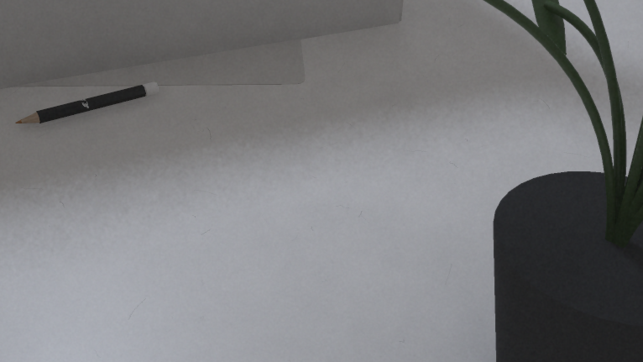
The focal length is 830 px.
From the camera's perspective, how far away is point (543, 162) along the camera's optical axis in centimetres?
59.9

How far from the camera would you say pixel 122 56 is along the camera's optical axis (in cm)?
69.2

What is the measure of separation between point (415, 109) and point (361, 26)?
0.15 meters

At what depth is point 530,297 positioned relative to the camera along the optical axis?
1.144 ft

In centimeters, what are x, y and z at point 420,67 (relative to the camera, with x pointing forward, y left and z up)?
(71.6, -8.5, 9.8)

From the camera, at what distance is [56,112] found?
0.62m

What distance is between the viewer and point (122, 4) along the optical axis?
668 mm

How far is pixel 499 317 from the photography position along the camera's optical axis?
0.39 meters

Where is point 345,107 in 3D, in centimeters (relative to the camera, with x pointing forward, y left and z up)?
(65.5, -1.9, 5.8)

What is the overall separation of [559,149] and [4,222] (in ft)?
1.28

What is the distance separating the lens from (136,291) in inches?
18.66

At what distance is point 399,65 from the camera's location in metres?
0.72

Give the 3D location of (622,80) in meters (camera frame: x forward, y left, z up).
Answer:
(0.708, -0.256, 0.086)

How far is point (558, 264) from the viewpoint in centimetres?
35.4
